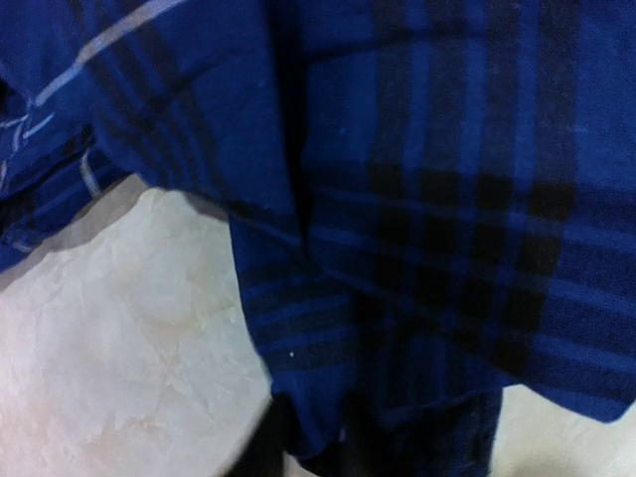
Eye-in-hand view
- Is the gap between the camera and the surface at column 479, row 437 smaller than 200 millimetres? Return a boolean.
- true
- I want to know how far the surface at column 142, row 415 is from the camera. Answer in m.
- 0.111 metres
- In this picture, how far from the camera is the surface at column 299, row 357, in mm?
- 91 millimetres
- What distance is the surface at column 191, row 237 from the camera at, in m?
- 0.121 metres
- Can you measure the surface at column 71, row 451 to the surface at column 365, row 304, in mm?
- 160 millimetres
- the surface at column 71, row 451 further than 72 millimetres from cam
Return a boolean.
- true
